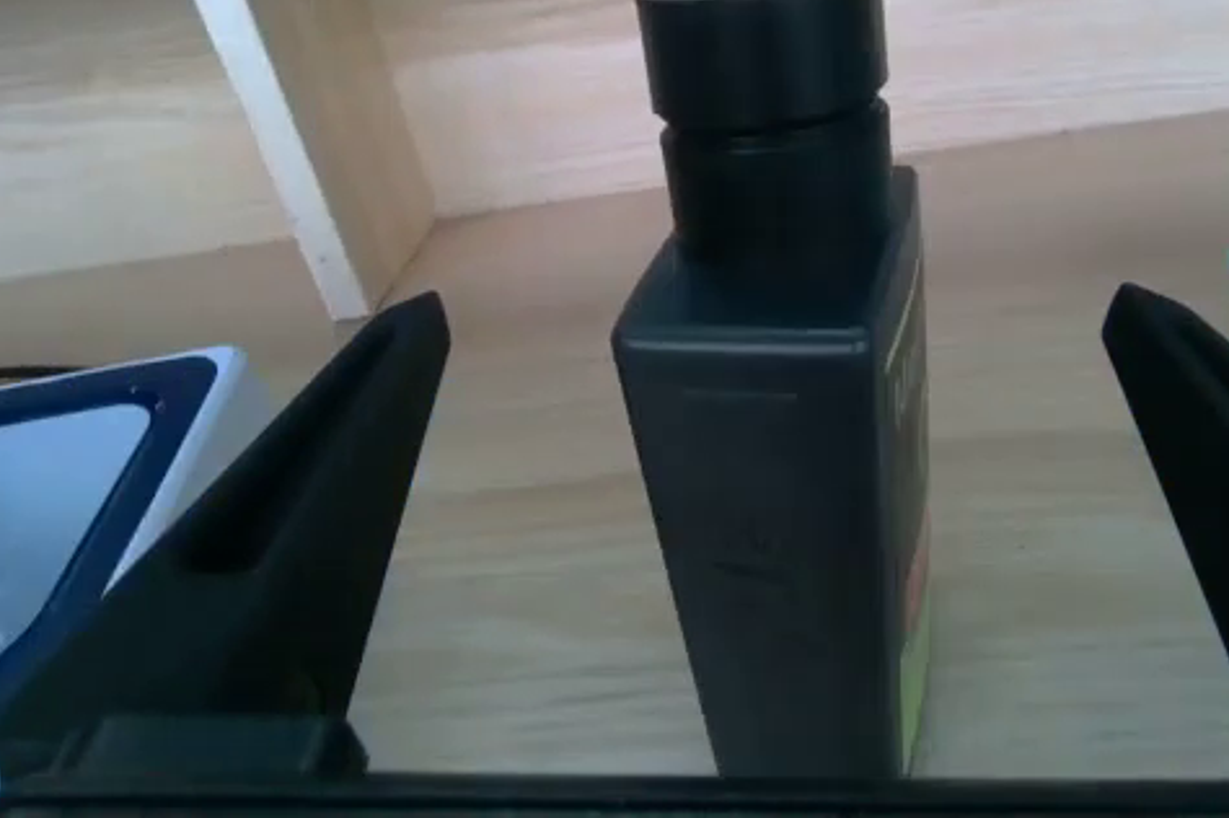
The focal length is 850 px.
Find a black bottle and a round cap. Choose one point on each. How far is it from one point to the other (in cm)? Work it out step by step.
Black bottle: at (772, 317), depth ≈ 10.4 cm
Round cap: at (761, 27), depth ≈ 9.5 cm
Offset across the image ≈ 3.3 cm
Depth offset = 10.4 - 9.5 = 0.9 cm
Total distance = √(offset across the image² + depth offset²) = √(3.3² + 0.9²) = 3.4 cm
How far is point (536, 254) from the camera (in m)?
0.384
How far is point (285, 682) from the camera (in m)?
0.072
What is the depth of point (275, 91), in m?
0.319
